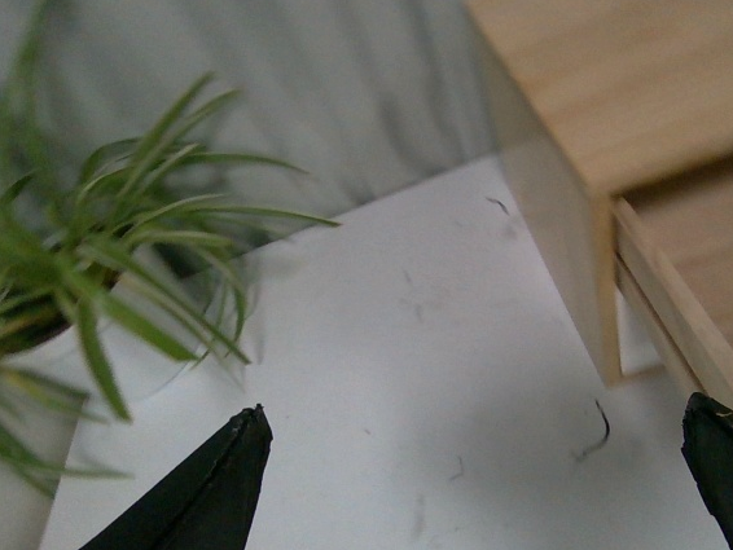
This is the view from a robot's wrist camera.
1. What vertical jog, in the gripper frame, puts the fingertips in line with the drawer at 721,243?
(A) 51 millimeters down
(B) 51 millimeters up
A
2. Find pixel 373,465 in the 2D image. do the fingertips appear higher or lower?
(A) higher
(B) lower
A
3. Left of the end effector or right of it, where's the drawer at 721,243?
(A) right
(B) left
A
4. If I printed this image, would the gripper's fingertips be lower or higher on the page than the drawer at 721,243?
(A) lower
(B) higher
A
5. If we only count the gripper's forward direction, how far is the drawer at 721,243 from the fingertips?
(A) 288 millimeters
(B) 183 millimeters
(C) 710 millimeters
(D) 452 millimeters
B
